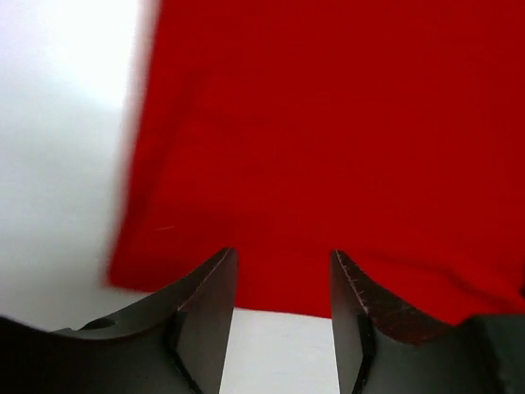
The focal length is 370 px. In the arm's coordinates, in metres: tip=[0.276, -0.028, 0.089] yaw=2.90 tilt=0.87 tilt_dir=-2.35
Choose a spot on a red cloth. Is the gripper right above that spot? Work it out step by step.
Red cloth: at (410, 128)
Spot straight below the gripper: (215, 223)
Gap right in the image ~ 0.152 m
Gap up in the image ~ 0.060 m
Image right, in the arm's axes = (cos(yaw), sin(yaw)) = (cos(2.90), sin(2.90)) = (-0.971, 0.239)
Image up, in the arm's axes = (-sin(yaw), cos(yaw)) = (-0.239, -0.971)
Move = gap right * image right + gap up * image up = 0.152 * (-0.971, 0.239) + 0.060 * (-0.239, -0.971) = (-0.162, -0.022) m
Goal = tip + move = (0.276, -0.028) + (-0.162, -0.022) = (0.114, -0.050) m
Length of the move = sqrt((-0.162)**2 + (-0.022)**2) = 0.163 m
Lined up (within 0.02 m)? 0.163 >= 0.02, so no
